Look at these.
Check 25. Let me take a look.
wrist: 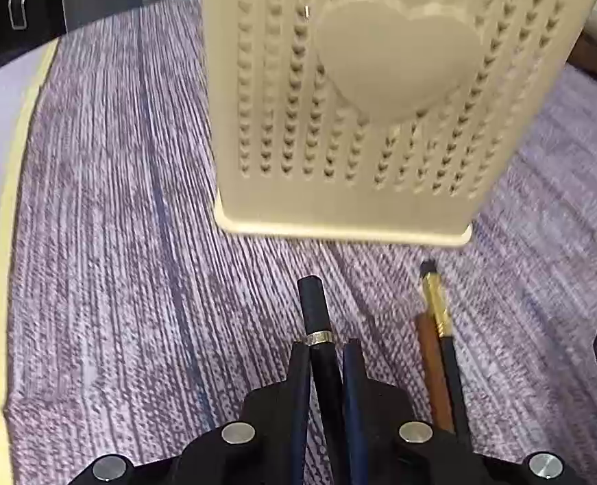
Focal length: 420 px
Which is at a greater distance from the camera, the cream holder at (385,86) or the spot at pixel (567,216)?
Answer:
the spot at pixel (567,216)
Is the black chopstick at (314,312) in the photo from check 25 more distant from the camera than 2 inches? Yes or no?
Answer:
yes
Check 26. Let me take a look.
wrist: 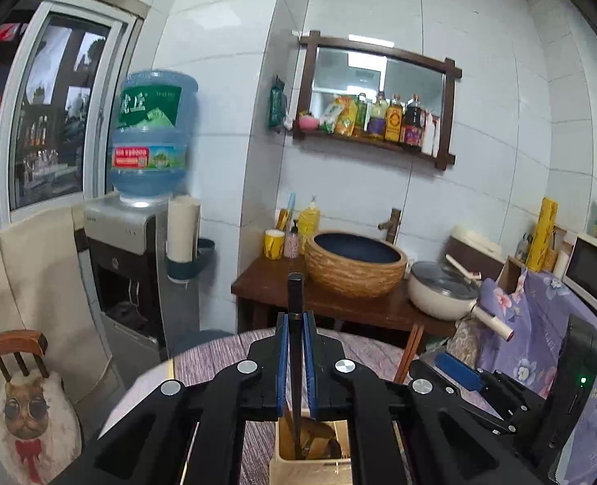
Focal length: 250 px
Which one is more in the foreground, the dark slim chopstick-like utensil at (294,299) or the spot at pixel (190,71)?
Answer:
the dark slim chopstick-like utensil at (294,299)
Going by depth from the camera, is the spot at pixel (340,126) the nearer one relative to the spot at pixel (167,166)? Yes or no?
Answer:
no
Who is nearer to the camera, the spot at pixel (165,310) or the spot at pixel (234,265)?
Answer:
the spot at pixel (165,310)
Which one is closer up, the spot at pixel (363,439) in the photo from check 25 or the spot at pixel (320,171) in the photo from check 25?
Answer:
the spot at pixel (363,439) in the photo from check 25
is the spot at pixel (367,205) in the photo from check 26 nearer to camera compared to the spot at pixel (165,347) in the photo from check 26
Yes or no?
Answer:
no
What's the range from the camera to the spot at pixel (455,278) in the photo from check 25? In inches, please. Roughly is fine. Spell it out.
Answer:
eight inches
